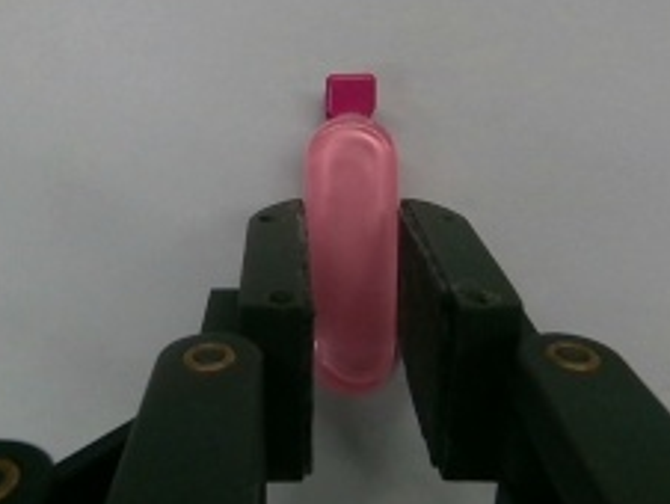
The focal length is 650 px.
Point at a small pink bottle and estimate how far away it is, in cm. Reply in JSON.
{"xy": [351, 155], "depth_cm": 9.1}
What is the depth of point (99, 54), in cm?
11.9
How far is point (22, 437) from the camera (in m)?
0.12
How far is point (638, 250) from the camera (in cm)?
11.0
